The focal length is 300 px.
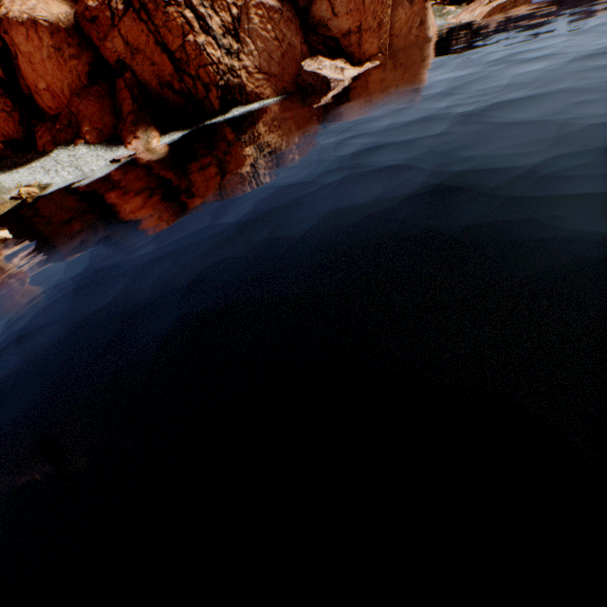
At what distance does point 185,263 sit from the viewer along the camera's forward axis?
1328cm

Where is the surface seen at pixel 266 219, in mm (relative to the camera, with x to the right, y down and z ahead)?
(-1789, -4008, 14492)

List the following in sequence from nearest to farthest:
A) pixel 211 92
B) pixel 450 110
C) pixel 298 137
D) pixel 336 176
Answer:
pixel 336 176 → pixel 450 110 → pixel 298 137 → pixel 211 92

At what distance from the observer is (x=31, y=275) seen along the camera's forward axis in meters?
16.4

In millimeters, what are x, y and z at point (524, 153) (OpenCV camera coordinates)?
(9543, -6478, 13078)

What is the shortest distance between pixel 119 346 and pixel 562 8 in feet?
191

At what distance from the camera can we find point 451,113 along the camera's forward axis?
1891 cm

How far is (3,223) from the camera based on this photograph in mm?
26203

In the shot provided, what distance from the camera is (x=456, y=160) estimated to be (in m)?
14.1

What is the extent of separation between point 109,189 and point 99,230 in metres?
9.56

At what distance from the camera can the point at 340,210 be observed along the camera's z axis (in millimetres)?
13375

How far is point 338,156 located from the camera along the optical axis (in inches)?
717

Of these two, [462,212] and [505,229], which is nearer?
[505,229]

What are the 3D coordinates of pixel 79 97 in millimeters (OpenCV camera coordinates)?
(-27692, -25467, 37469)

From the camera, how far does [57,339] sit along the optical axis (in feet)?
37.3

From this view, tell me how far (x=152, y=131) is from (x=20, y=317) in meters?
31.2

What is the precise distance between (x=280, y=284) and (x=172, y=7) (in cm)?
4135

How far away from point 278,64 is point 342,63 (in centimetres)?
818

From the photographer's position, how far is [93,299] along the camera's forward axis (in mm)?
12898

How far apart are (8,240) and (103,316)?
18.2 metres

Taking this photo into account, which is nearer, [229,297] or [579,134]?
[229,297]

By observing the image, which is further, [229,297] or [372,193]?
[372,193]

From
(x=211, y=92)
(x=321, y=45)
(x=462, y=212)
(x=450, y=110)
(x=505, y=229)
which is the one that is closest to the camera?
(x=505, y=229)
